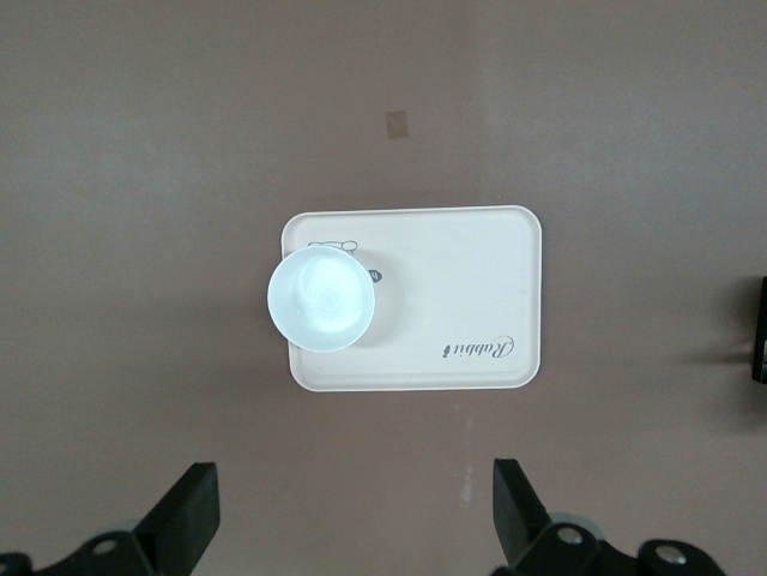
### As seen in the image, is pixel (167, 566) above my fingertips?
No.

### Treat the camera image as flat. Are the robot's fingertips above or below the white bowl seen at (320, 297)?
Below.

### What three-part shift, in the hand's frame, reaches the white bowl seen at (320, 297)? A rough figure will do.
7 cm to the left / 2 cm up / 39 cm forward.

